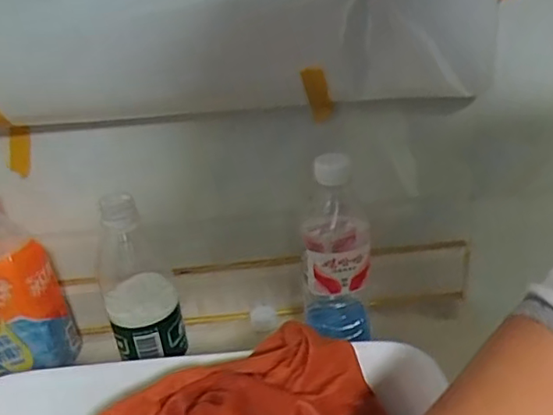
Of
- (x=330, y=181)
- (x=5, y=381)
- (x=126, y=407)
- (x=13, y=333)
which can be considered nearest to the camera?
(x=126, y=407)

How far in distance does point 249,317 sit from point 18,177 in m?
0.294

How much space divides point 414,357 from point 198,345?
295 mm

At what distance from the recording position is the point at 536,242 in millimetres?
658

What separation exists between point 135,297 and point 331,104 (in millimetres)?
262

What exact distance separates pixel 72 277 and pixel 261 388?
387 mm

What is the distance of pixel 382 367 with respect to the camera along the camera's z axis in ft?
1.437

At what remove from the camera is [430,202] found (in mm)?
659

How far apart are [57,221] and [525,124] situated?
49.7cm

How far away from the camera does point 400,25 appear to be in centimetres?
52.3

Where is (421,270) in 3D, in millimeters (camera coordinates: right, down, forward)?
(168, 73, 678)

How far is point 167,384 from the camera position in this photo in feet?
1.230

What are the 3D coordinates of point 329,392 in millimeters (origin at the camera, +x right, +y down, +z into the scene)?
(36, 125, 396)

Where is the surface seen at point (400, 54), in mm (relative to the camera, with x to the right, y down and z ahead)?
(115, -142, 546)

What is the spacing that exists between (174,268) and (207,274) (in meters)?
0.037

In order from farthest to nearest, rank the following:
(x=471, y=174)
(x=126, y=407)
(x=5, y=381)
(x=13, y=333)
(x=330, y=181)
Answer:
(x=471, y=174) → (x=13, y=333) → (x=330, y=181) → (x=5, y=381) → (x=126, y=407)

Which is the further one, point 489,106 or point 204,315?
point 204,315

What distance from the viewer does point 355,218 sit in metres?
0.566

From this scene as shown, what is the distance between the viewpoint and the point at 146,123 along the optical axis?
22.49 inches

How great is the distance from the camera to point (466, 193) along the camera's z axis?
65.2 centimetres

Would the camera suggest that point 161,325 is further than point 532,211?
No

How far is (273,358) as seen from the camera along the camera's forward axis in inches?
15.94

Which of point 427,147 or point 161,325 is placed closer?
point 161,325
